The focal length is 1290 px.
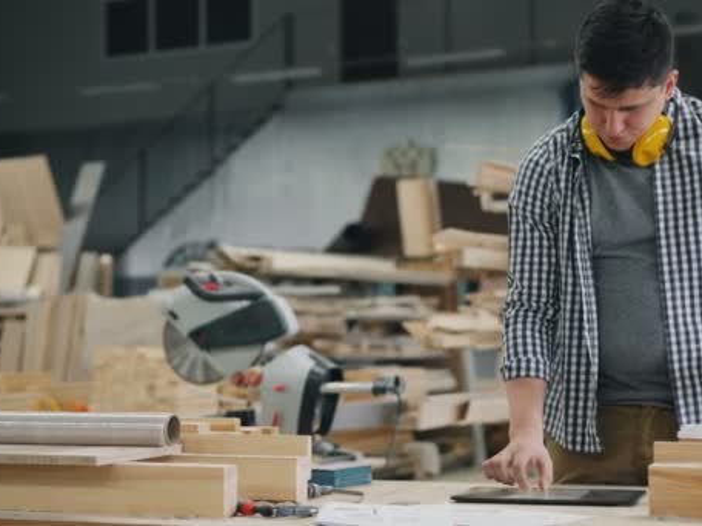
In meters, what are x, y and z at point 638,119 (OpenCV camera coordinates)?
(0.58, -0.29, 2.61)

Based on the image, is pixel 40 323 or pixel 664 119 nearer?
pixel 664 119

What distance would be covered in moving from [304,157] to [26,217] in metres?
2.94

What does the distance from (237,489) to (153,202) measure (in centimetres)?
1224

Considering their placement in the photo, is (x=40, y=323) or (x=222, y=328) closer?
(x=222, y=328)

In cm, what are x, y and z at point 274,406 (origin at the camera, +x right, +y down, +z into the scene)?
(-20, 39, 348)

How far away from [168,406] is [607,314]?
314cm

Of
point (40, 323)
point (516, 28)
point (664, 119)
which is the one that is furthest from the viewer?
point (516, 28)

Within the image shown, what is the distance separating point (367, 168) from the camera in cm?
1223

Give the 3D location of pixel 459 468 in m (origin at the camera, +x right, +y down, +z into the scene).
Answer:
(0.72, 1.37, 8.61)

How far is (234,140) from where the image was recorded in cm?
1368

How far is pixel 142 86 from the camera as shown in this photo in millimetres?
14802

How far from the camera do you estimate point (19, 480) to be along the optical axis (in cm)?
225

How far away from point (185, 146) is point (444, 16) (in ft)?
10.8

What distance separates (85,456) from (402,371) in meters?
5.63

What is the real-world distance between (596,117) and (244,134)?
36.3ft

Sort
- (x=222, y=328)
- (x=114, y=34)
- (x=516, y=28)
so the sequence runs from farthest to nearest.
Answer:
(x=114, y=34) → (x=516, y=28) → (x=222, y=328)

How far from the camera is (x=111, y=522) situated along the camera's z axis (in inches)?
83.4

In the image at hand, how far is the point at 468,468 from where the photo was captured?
8.68 m

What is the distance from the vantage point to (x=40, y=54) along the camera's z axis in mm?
15528

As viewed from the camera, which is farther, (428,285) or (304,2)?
(304,2)

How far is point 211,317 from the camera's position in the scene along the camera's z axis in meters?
3.64

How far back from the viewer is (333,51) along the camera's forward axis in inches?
530
